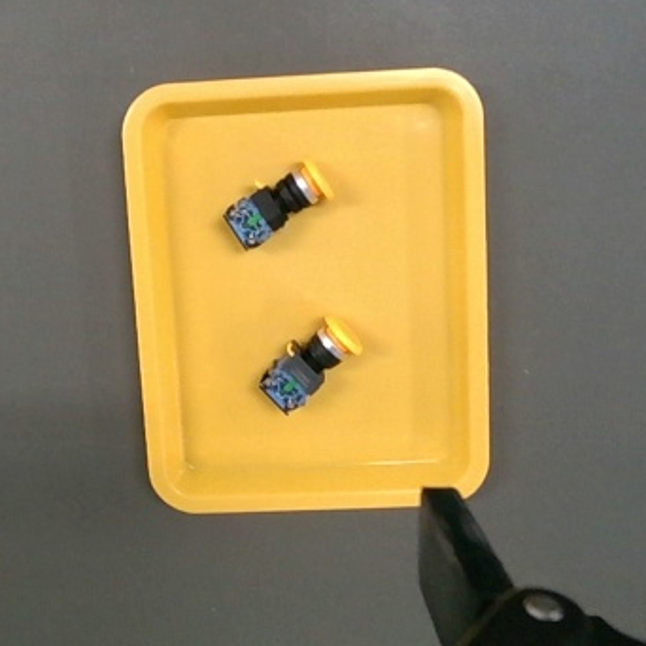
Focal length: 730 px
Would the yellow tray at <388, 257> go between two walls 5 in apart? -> no
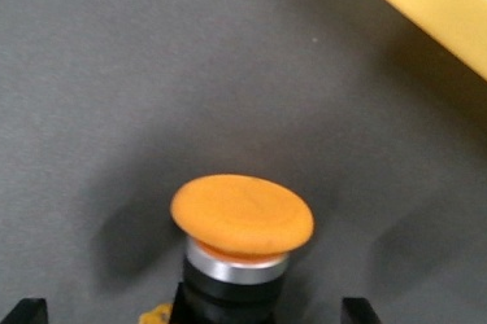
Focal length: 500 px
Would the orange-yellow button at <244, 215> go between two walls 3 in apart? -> yes
